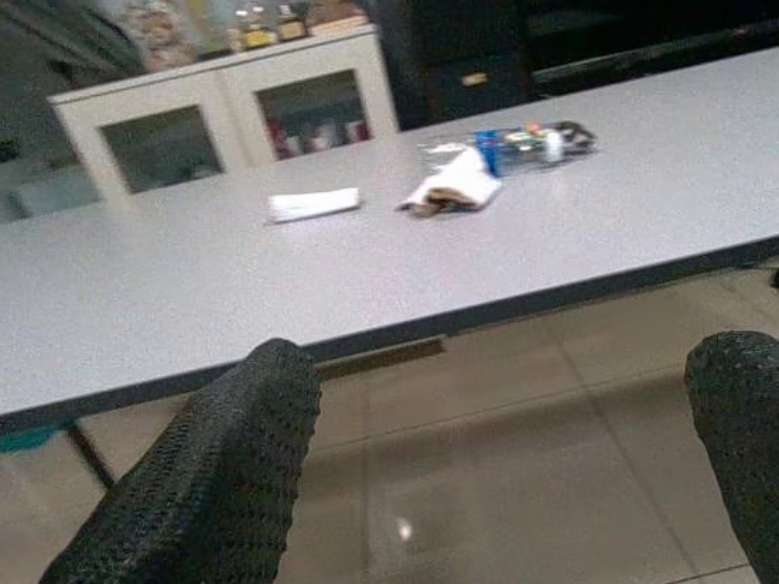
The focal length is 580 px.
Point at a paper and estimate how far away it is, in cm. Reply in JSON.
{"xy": [286, 208], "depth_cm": 62.0}
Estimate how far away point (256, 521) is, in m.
0.073
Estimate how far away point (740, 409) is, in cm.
8.3
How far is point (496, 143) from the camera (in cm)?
60.5
